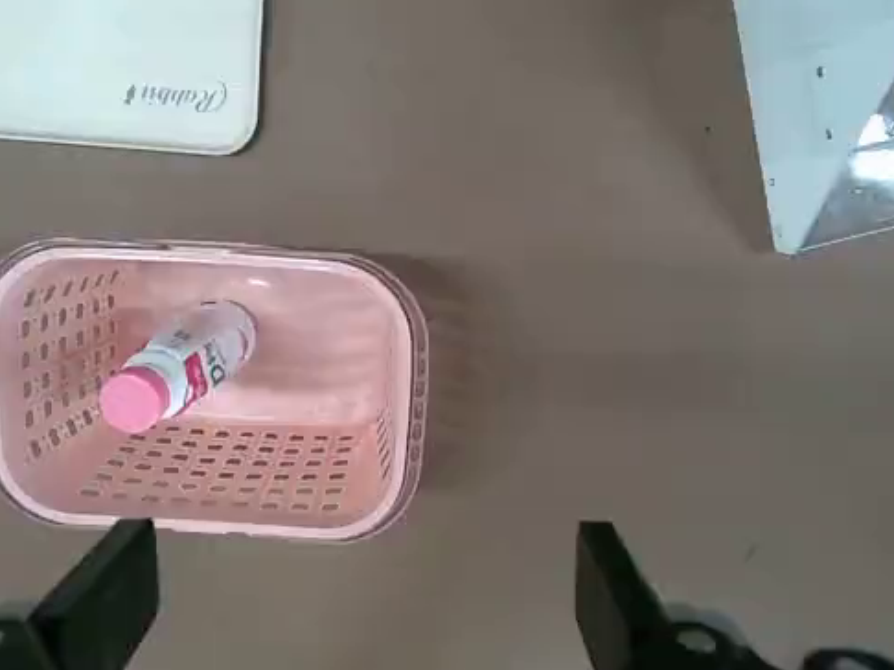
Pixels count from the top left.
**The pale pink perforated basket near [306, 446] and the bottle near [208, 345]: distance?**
14 cm

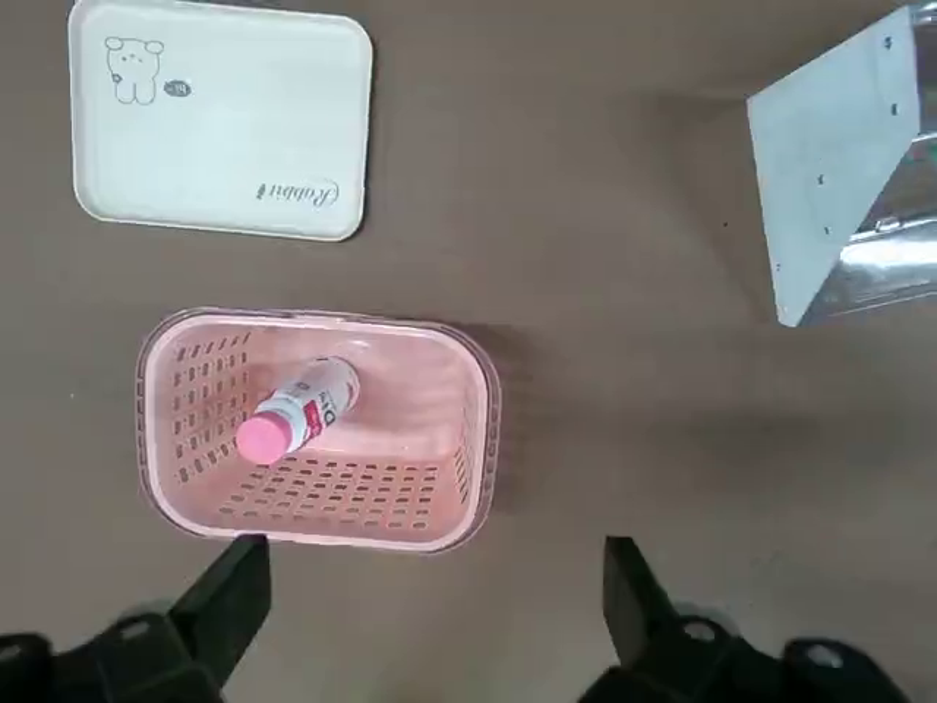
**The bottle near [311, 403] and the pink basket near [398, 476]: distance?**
16 cm

